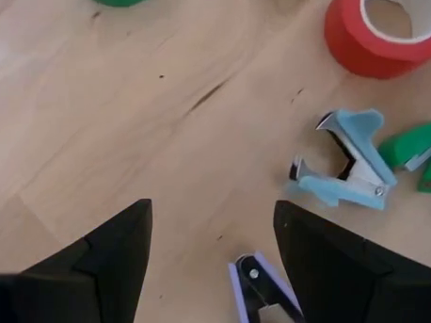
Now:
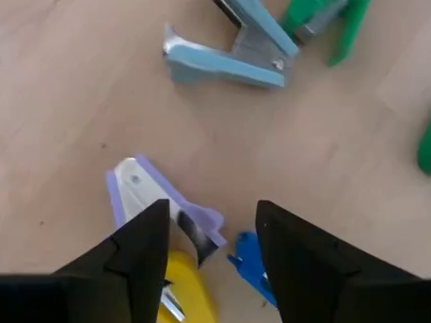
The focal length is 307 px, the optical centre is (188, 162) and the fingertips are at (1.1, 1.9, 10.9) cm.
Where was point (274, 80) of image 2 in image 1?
[376, 205]
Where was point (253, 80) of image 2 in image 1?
[360, 205]
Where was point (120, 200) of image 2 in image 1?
[241, 290]
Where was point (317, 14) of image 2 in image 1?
[416, 156]
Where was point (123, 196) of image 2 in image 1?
[244, 287]
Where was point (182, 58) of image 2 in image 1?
[311, 188]
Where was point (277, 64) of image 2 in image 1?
[379, 192]
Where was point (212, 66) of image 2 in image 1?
[332, 193]
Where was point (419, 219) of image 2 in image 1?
out of view
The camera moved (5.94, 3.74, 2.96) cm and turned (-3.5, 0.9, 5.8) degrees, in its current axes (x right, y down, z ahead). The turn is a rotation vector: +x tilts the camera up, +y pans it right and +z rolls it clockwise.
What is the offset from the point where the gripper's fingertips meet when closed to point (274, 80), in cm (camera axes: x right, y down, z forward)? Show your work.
Same point in image 1: (376, 205)
Lens distortion: small
Corrected for the turn = (376, 205) rotated by (3.5, -0.9, -5.8) degrees = (371, 167)
Parallax in x = 371 - 274 = 97 px
Pixels from centre = 371 - 188 = 183 px
Depth = (focal length · move right - pixels from centre · move ahead) / parallax = (307 · 5.94 - 183 · 2.96) / 97 = (1823.58 - 541.68) / 97 = 1281.9 / 97 = 13.2 cm
Right of the camera = (x - centre x) · depth / focal length = (274 - 188) · 13.2 / 307 = 3.7 cm
Down from the camera = (y - centre y) · depth / focal length = (80 - 162) · 13.2 / 307 = -3.5 cm
From the fingertips = (right, down, depth) - fingertips = (3.7, -3.5, 13.2) - (1.1, 1.9, 10.9) = (2.6, -5.4, 2.3) cm
Between the fingers? no
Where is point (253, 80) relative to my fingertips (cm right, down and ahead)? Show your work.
Same point in image 1: (360, 205)
Lens distortion: small
Corrected for the turn = (360, 205) rotated by (3.5, -0.9, -5.8) degrees = (355, 169)
Parallax in x = 355 - 253 = 102 px
Pixels from centre = 355 - 188 = 167 px
Depth = (focal length · move right - pixels from centre · move ahead) / parallax = (307 · 5.94 - 167 · 2.96) / 102 = (1823.58 - 494.32) / 102 = 1329.26 / 102 = 13.0 cm
Right of the camera = (x - centre x) · depth / focal length = (253 - 188) · 13.0 / 307 = 2.8 cm
Down from the camera = (y - centre y) · depth / focal length = (80 - 162) · 13.0 / 307 = -3.5 cm
From the fingertips = (right, down, depth) - fingertips = (2.8, -3.5, 13.0) - (1.1, 1.9, 10.9) = (1.7, -5.4, 2.1) cm
Between the fingers? no
